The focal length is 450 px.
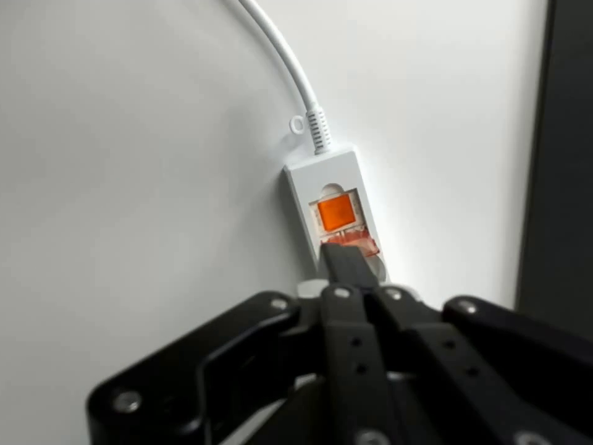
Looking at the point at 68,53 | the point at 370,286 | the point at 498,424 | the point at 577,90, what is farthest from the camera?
the point at 577,90

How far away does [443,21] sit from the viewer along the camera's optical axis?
32.3 cm

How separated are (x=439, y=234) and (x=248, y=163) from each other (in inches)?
6.10

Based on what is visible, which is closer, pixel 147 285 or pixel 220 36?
pixel 220 36

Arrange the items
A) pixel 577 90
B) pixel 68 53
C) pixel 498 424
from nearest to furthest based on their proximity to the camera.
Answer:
1. pixel 498 424
2. pixel 68 53
3. pixel 577 90

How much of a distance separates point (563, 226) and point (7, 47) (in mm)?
423

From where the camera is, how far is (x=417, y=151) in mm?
340

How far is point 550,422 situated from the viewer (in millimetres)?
77

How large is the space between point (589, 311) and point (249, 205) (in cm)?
27.6

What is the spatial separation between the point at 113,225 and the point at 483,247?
28.4 centimetres

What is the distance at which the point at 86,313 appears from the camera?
35.0 cm

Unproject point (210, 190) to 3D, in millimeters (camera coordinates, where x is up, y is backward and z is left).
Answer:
(24, -335, 65)

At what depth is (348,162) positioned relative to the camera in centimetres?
30.3

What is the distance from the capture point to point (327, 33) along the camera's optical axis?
31.9cm

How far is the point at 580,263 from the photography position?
1.179ft

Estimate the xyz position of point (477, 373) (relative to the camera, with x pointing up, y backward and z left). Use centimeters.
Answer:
(-2.9, -9.1, -3.5)

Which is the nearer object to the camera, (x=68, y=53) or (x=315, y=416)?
(x=315, y=416)

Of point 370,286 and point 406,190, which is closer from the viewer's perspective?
point 370,286

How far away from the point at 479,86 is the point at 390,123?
0.066 m

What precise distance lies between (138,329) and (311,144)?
0.656ft

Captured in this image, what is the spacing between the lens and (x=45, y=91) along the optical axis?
1.028 feet

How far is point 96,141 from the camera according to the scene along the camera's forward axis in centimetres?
32.2

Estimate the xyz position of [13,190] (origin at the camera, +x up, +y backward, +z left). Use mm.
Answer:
(24, -326, 212)
